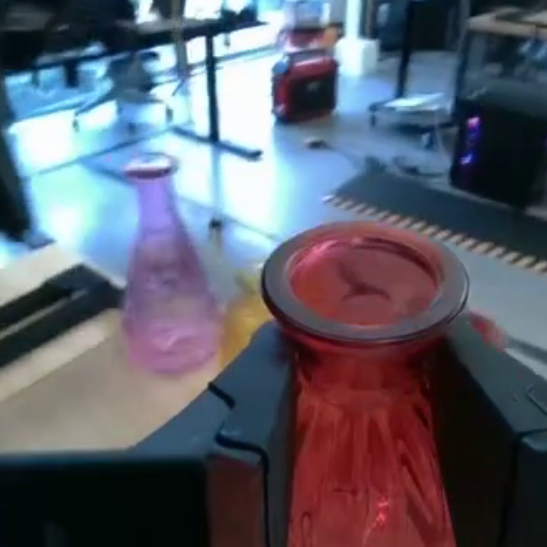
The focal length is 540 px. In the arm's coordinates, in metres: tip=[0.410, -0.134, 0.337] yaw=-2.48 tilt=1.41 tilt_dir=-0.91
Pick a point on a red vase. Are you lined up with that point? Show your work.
Red vase: at (350, 398)
Going straight down, the gripper lands at: (359, 341)
Gap right in the picture ≈ -0.003 m
Gap up in the picture ≈ -0.018 m
Picture right, in the arm's axes = (cos(yaw), sin(yaw)) = (cos(-2.48), sin(-2.48)) = (-0.789, -0.614)
Picture up, in the arm's axes = (-sin(yaw), cos(yaw)) = (0.614, -0.789)
Move = gap right × picture right + gap up × picture up = -0.003 × (-0.789, -0.614) + (-0.018) × (0.614, -0.789) = (-0.009, 0.016) m
Target = tip + move = (0.410, -0.134) + (-0.009, 0.016) = (0.401, -0.118) m
Length of the move = √((-0.009)² + 0.016²) = 0.018 m
Lined up (within 0.02 m)? 0.018 < 0.02, so yes
